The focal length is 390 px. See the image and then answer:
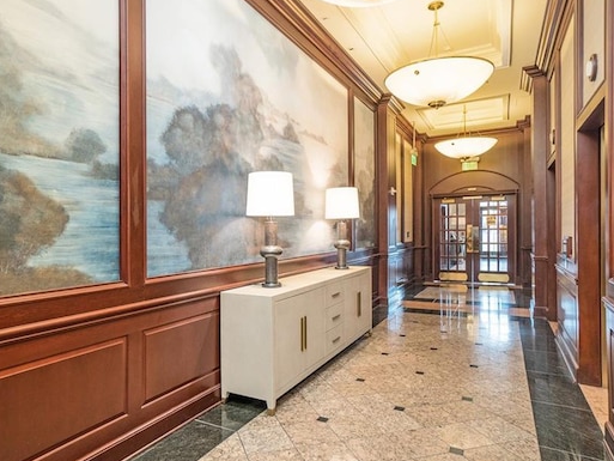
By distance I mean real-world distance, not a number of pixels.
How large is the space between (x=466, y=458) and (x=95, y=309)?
234 cm

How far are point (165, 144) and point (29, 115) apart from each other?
0.91 m

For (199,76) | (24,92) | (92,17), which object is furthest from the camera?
(199,76)

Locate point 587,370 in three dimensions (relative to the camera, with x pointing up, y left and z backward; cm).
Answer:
(-123, -245, -362)

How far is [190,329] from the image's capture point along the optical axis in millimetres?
2854

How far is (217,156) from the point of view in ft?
10.3

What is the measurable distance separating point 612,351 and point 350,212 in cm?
288

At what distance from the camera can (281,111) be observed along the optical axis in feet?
13.6

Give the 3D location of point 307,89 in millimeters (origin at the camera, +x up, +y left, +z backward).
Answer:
(1699, 12, -4747)

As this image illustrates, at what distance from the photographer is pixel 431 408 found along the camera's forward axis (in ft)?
10.0

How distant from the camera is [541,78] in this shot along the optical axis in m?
6.30

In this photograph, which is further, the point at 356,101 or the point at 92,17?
the point at 356,101

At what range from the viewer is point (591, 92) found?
3320 mm

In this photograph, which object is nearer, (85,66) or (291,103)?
(85,66)

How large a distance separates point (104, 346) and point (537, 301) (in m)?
6.37

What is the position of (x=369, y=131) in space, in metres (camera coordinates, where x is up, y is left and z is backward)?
(1.74, -1.07, -7.00)

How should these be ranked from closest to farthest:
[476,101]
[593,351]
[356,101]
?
[593,351] → [356,101] → [476,101]

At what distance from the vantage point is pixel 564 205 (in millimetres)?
4783

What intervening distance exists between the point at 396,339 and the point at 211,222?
306 centimetres

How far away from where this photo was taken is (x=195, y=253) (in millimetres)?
2902

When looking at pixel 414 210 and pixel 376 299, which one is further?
pixel 414 210

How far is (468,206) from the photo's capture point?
10.6 m

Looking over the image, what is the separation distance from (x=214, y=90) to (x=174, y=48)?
464 mm
